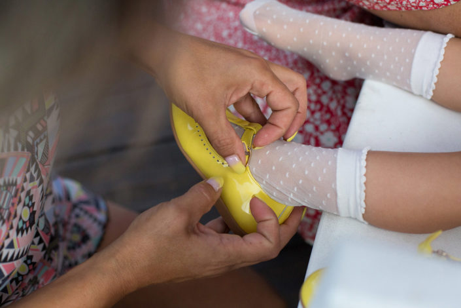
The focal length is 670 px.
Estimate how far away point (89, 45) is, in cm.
34.3
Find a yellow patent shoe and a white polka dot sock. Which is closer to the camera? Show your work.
Yellow patent shoe: pixel (220, 168), depth ≈ 63.8 cm
White polka dot sock: pixel (312, 177), depth ≈ 57.5 cm
Depths: 57.5 < 63.8
Closer to the camera: white polka dot sock
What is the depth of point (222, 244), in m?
0.556
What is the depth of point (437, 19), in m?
0.635
